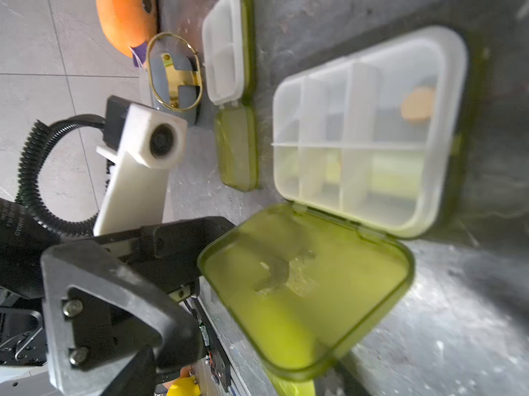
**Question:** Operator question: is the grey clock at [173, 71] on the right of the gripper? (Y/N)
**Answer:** N.

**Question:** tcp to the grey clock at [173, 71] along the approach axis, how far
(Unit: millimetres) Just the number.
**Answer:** 253

